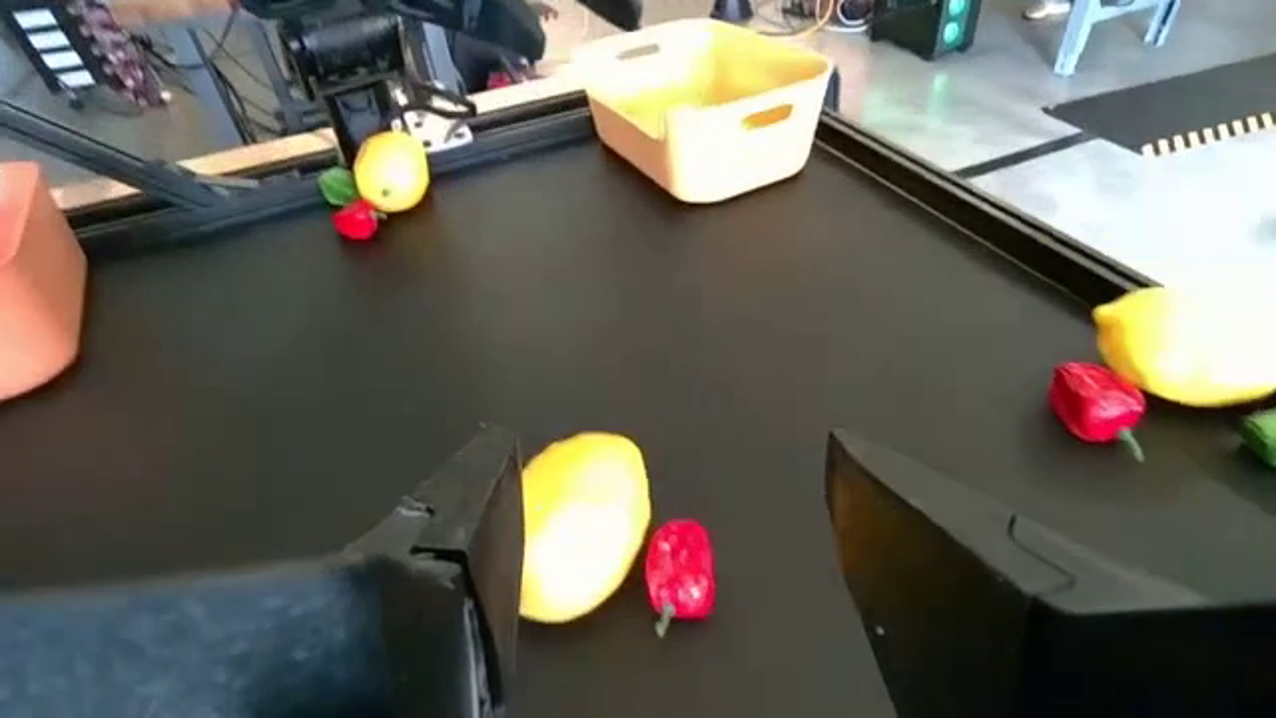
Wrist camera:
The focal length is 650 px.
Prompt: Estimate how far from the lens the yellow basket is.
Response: about 62.8 cm

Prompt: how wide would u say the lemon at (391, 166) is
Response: about 5.5 cm

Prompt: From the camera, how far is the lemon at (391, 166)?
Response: about 50.2 cm

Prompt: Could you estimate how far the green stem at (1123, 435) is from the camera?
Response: about 28.9 cm

